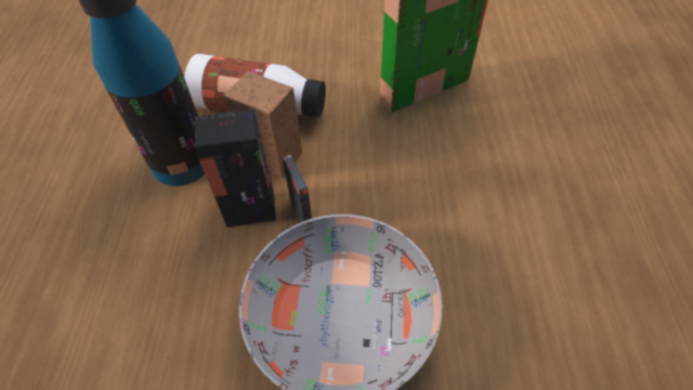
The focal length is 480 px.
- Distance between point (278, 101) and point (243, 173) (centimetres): 5.8
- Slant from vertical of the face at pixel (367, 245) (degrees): 40
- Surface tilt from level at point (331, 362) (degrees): 0
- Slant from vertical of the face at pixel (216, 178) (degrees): 0
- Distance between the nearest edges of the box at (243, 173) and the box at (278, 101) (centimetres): 1.5
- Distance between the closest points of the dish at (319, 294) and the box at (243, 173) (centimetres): 2.8
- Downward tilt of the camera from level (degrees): 54
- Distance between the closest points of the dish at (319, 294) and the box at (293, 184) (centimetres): 0.9
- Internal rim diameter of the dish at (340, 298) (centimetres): 11.8
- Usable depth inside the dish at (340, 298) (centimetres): 2.6
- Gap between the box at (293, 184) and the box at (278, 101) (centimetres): 2.2
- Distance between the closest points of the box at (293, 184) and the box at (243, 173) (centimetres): 1.1
